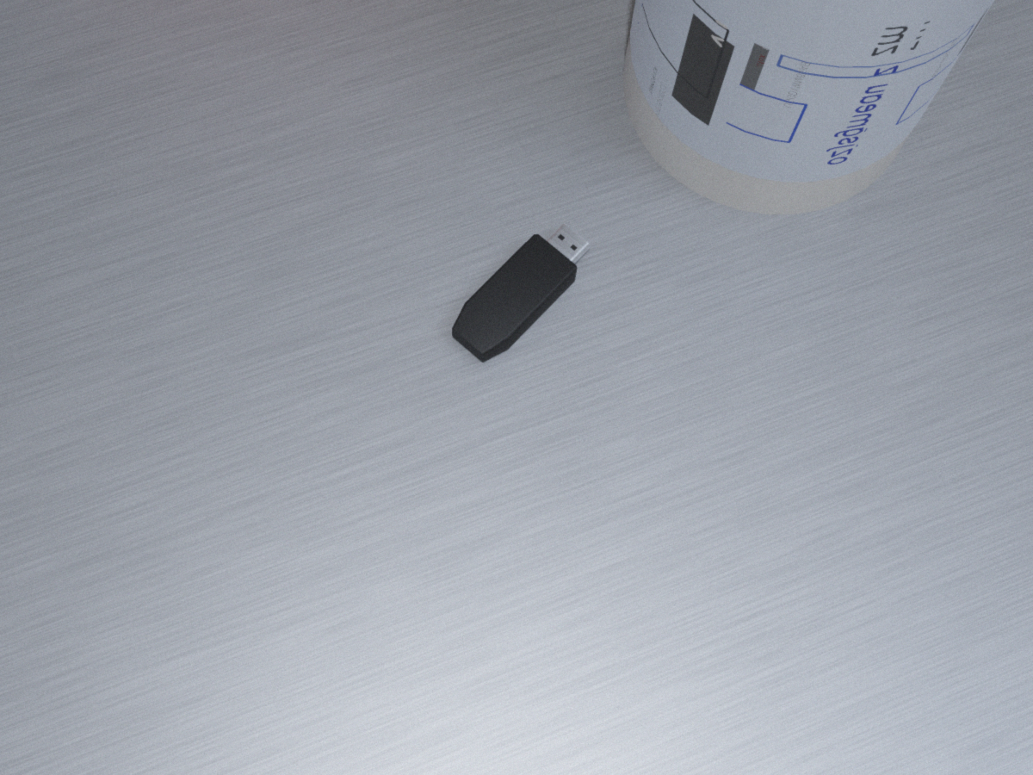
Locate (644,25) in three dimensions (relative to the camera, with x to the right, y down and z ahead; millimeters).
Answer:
(27, -76, 253)

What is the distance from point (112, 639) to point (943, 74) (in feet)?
0.652

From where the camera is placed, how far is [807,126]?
0.240m

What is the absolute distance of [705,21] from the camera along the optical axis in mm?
227

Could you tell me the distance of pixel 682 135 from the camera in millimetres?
261

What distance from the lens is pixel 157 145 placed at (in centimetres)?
27.6

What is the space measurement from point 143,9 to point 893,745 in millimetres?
234

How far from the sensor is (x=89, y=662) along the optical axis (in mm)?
237

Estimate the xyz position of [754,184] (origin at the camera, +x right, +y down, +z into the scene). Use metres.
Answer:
(0.052, -0.044, 0.264)

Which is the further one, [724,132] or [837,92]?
[724,132]

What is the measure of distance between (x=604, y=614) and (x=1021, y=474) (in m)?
0.094

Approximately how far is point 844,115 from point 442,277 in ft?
0.297

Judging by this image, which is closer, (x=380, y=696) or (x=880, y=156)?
(x=380, y=696)

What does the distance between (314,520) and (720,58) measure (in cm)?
12.2

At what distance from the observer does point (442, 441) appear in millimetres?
254

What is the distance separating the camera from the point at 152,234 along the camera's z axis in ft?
0.881

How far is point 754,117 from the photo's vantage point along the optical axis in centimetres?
24.1

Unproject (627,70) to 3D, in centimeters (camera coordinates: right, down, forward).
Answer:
(2.5, -7.3, 27.7)

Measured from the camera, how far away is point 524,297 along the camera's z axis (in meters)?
0.258

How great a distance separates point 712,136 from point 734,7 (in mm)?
40
